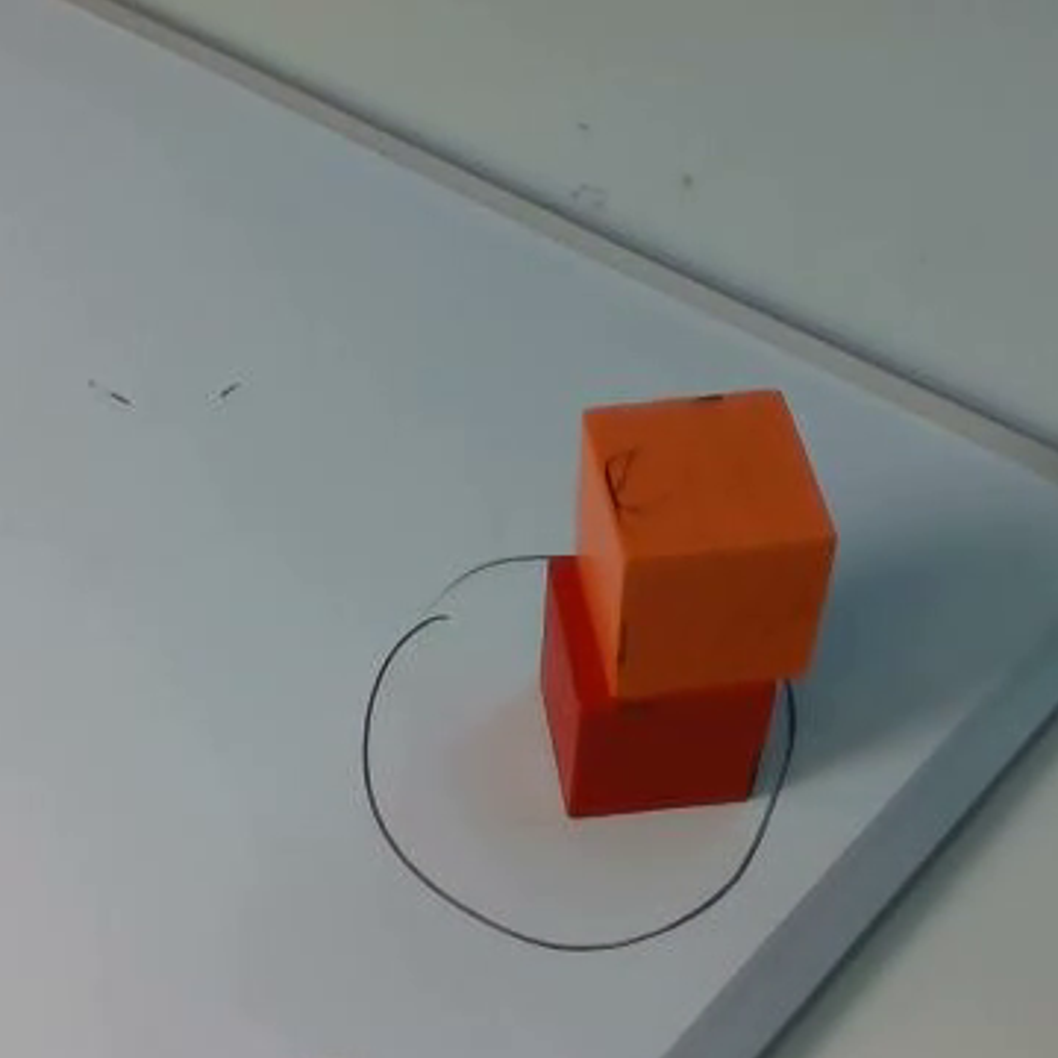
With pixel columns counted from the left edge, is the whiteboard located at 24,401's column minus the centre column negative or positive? negative
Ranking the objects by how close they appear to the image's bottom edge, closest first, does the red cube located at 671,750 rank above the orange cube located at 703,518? yes
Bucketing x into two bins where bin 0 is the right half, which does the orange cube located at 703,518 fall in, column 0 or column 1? column 0
